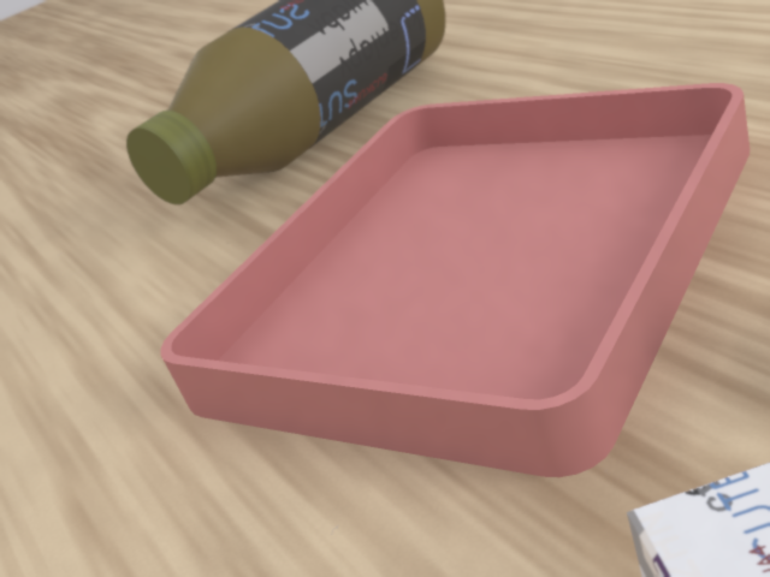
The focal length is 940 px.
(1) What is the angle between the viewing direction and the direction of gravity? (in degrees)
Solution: about 60 degrees
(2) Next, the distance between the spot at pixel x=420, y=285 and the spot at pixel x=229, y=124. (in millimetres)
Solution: about 110 millimetres
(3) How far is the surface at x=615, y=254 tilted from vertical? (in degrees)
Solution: about 90 degrees
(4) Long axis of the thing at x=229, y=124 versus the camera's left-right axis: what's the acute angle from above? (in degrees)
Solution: about 52 degrees
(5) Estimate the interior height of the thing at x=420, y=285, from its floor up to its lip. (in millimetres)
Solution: about 15 millimetres
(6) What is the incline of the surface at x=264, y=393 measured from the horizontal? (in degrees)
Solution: about 90 degrees
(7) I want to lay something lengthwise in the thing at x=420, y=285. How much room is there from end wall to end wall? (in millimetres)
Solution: about 133 millimetres
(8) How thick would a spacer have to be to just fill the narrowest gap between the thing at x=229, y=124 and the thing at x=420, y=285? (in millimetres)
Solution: about 36 millimetres
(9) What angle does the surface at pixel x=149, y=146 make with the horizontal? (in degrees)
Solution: about 90 degrees
